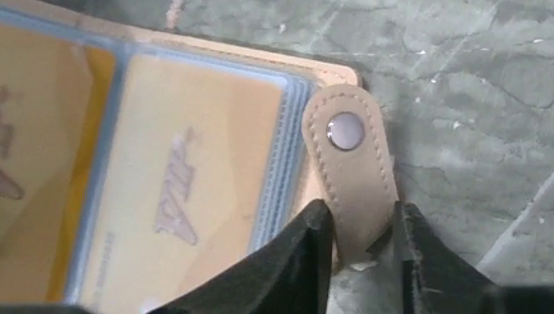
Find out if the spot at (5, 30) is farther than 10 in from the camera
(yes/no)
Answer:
No.
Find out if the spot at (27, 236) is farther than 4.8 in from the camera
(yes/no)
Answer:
Yes.
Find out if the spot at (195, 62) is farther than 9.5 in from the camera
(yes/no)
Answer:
No.
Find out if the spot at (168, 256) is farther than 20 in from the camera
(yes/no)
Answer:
No.
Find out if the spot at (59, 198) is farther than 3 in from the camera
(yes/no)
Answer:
Yes.
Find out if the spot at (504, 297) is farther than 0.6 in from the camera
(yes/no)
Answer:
Yes.
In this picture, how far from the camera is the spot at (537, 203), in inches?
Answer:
Roughly 5.3 in.
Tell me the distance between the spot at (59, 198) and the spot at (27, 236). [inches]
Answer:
Roughly 0.6 in.
